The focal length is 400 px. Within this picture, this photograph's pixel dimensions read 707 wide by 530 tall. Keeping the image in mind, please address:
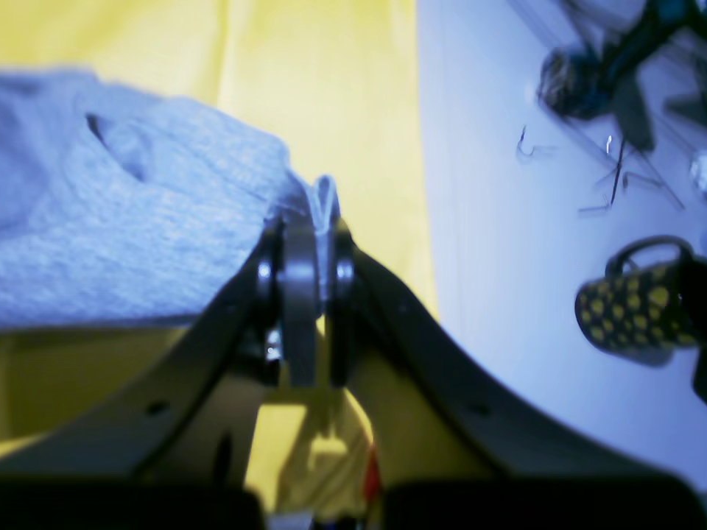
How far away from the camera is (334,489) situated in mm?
302

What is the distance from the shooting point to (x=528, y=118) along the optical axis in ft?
1.695

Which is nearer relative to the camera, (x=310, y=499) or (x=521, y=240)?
(x=310, y=499)

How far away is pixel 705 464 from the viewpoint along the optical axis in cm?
47.7

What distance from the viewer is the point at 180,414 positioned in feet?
0.180

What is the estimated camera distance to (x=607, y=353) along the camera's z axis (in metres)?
0.460

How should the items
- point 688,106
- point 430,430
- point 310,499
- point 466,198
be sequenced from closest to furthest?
1. point 430,430
2. point 310,499
3. point 466,198
4. point 688,106

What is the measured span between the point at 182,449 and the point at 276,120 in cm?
36.0

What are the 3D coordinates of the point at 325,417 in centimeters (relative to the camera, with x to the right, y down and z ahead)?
(-2.2, 11.9, 31.3)

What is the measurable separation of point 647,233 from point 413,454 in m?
0.599

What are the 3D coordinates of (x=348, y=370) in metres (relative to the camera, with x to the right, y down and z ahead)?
(-0.001, 0.026, 0.098)

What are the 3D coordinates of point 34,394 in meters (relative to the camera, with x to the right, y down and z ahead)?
(-0.209, 0.085, 0.243)

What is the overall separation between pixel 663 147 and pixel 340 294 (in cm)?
70.9

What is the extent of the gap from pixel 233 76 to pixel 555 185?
383 mm

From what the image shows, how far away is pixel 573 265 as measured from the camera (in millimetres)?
476

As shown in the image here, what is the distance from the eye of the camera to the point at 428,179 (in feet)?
1.397

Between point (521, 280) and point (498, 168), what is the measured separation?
0.129 meters

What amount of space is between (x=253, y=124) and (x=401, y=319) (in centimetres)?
33.0

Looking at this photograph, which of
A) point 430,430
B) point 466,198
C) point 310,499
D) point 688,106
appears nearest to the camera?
point 430,430

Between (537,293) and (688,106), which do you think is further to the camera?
(688,106)

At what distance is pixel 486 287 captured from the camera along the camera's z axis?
416 mm

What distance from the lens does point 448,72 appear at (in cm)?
48.3
